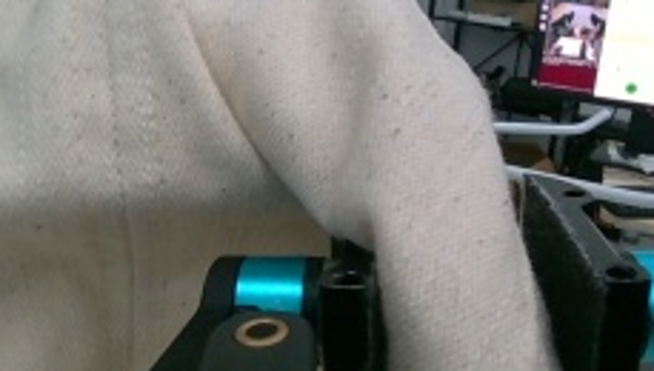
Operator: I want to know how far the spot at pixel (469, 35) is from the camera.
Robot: 123.2 in
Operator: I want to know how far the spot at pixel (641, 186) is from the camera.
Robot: 50.6 in
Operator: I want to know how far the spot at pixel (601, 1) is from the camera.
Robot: 56.3 in
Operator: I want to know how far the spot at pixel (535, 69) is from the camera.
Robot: 61.5 in
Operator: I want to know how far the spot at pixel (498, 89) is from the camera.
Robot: 114.6 in
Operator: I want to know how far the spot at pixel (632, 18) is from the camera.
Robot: 55.3 in
